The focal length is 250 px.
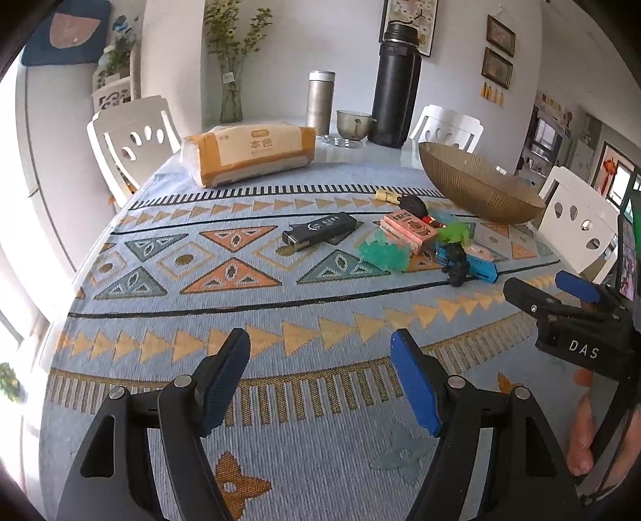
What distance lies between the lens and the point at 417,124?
905mm

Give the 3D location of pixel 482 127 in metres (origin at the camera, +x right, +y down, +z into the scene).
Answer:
(0.557, -0.475, 0.594)

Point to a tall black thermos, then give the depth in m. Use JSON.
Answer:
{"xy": [395, 83], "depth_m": 0.497}

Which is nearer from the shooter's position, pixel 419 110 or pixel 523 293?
pixel 523 293

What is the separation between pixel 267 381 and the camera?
13.8 cm

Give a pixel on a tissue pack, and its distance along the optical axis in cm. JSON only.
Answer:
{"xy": [248, 154], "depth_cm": 32.3}

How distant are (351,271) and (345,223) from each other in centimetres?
6.5

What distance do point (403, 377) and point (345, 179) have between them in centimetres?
34.8

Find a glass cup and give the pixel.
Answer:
(355,122)

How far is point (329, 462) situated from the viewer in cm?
10.4

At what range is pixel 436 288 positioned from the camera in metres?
0.21

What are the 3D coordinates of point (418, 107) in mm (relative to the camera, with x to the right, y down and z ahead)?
(492, -782, 947)

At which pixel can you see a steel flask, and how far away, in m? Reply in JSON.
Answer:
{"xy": [320, 98], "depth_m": 0.539}

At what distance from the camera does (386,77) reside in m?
0.50

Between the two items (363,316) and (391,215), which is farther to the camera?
(391,215)

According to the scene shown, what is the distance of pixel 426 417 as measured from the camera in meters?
0.07

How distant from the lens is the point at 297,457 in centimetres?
10.5

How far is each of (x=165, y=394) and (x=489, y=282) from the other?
0.961 feet

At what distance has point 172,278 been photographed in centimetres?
19.3

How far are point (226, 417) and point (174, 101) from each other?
37.21 inches

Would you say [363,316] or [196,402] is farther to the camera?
[363,316]
